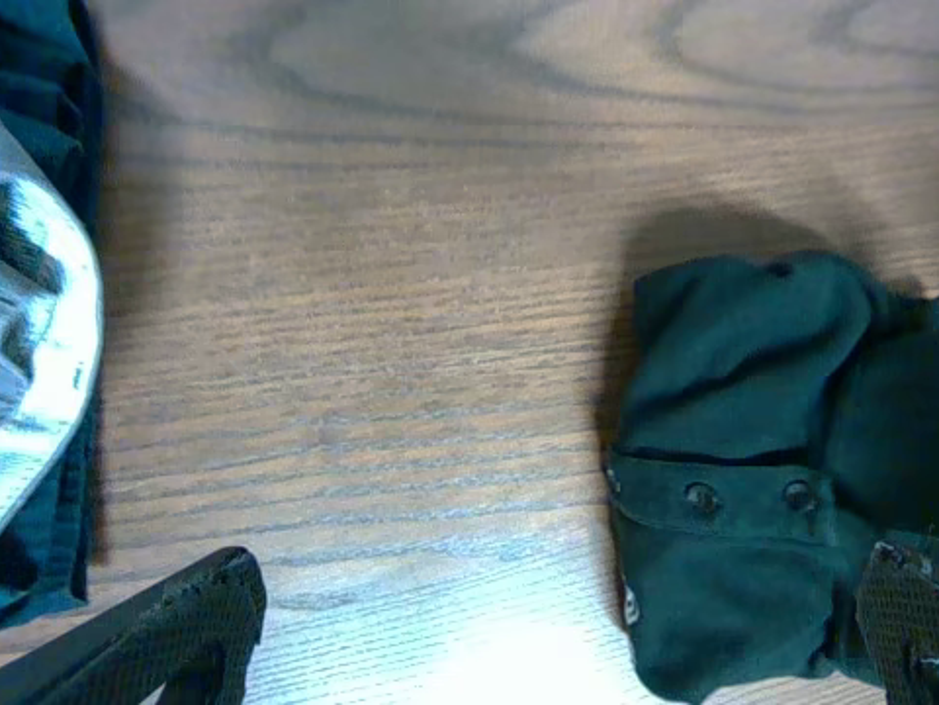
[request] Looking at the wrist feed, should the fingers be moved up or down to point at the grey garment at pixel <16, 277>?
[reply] up
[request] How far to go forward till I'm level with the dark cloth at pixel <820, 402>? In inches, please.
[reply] 6.3 inches
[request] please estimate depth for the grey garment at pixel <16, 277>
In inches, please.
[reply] 7.2 inches
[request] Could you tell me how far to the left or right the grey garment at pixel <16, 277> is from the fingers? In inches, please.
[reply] left: 6.3 inches
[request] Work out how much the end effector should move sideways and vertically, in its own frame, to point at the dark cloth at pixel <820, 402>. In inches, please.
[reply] right: 4.3 inches / down: 2.5 inches
